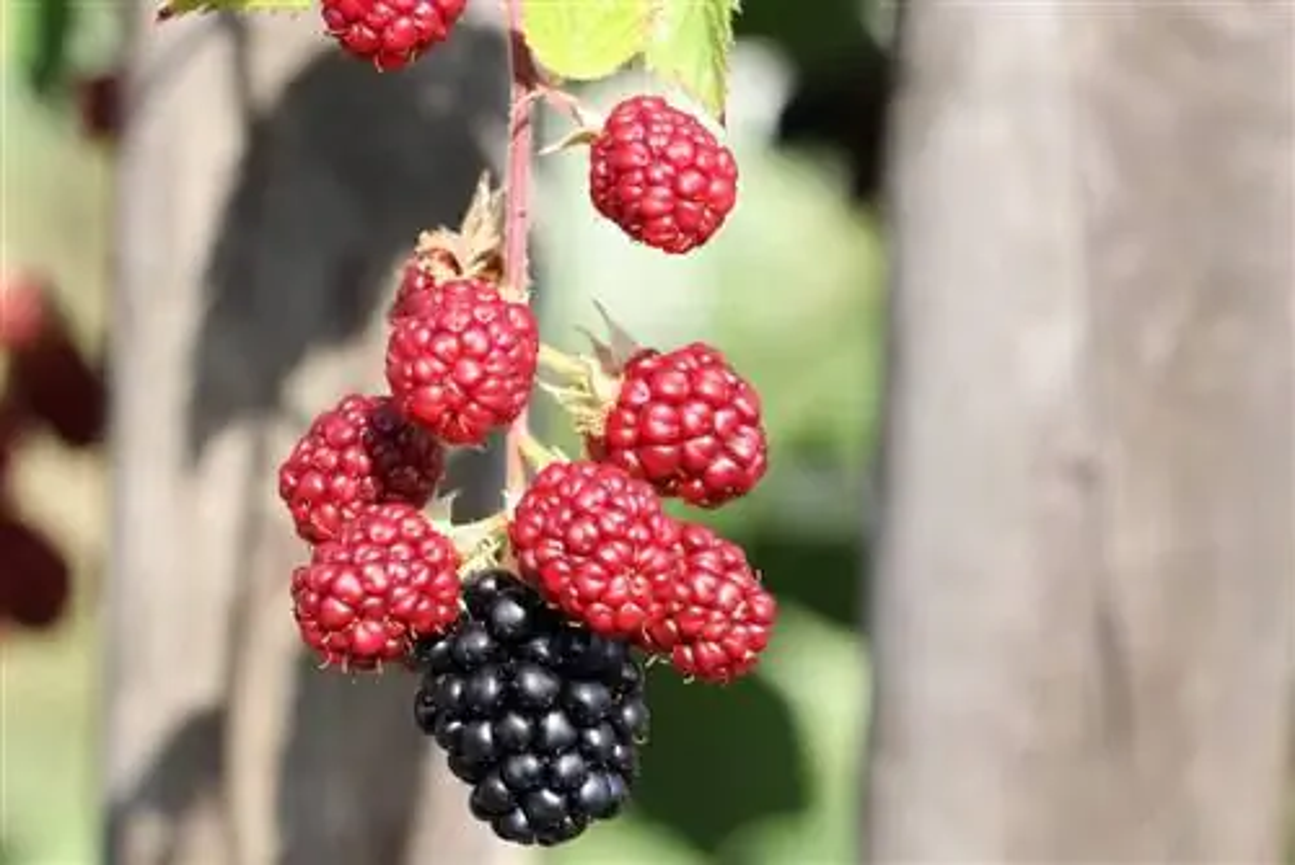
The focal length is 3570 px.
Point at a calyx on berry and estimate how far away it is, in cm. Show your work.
Location: (589, 374)
Edge pixels: (576, 431), (615, 322)
Size in the image = sqrt((615 - 576)^2 + (431 - 322)^2) = 116 px
Physical size: about 1.0 cm
Depth = focal length * physical size / size in the image = 3570 * 1.0 / 116 = 30.8 cm
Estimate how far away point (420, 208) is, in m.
0.41
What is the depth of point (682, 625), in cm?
29.8
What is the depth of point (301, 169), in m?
0.41
